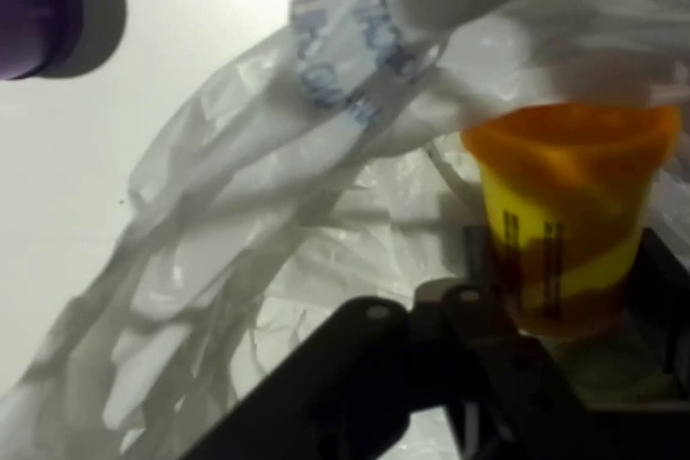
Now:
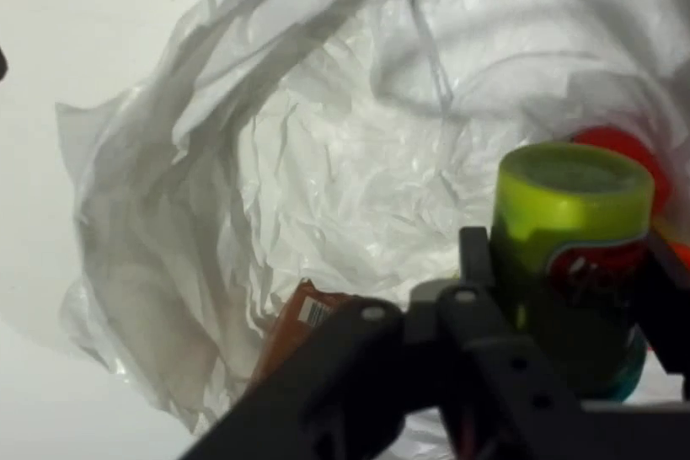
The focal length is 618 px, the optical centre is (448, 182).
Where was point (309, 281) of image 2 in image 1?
out of view
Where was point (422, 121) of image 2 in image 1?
hidden
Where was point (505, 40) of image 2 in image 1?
hidden
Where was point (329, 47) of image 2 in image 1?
[331, 231]
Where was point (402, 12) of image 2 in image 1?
[422, 168]
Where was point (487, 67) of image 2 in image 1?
hidden
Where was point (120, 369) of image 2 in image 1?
out of view
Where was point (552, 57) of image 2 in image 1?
hidden
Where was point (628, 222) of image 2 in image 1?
moved
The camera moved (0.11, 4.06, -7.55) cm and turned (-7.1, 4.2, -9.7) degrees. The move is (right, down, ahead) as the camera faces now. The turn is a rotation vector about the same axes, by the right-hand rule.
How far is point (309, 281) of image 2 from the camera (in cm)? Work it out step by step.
Match in image 1: out of view, so can't triangulate
Depth ~ 31.3 cm
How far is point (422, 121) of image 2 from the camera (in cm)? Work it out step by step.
Match in image 1: hidden, so can't triangulate
Depth ~ 26.9 cm
